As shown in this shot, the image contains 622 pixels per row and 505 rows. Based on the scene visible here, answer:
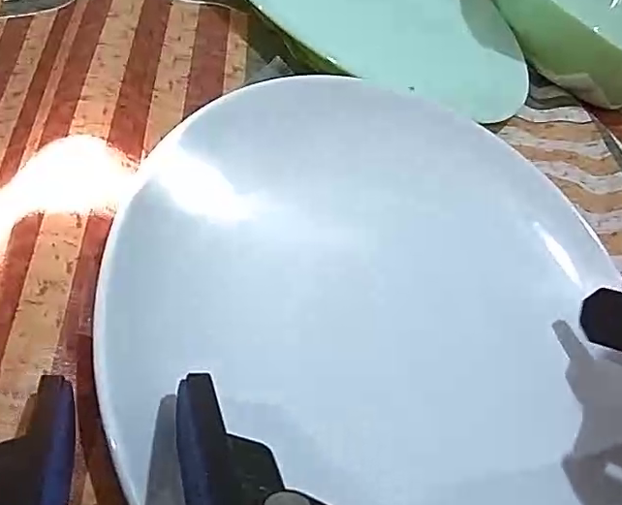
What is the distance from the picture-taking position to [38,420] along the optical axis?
3.76 inches

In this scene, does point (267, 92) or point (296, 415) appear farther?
point (267, 92)

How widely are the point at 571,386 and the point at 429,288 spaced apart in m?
0.063

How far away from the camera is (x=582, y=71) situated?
0.291 m

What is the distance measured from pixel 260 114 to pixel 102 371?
0.092 m

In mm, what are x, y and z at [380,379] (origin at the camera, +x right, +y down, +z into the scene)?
(20, 34, 161)

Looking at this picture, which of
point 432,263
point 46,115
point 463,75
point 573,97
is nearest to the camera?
point 46,115

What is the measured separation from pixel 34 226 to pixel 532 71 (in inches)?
11.12

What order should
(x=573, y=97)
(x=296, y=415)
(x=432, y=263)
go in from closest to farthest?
(x=296, y=415) → (x=432, y=263) → (x=573, y=97)

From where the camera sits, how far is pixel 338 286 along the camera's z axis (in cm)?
17.1

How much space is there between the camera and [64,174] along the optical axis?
14.8 cm

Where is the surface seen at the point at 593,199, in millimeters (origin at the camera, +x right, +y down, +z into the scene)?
(132, -23, 252)

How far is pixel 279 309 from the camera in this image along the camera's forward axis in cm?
15.7

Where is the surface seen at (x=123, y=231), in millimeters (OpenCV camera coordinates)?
(-43, -5, 131)

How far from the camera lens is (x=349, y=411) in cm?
15.2

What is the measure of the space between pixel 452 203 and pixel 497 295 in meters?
0.035

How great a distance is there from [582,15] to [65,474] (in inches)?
15.84

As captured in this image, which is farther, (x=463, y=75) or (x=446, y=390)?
(x=463, y=75)

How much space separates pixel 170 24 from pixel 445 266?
0.426ft

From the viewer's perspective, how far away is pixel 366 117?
0.196 m

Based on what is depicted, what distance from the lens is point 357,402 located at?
0.154 metres

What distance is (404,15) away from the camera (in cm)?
28.8

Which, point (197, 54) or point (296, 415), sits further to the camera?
point (197, 54)
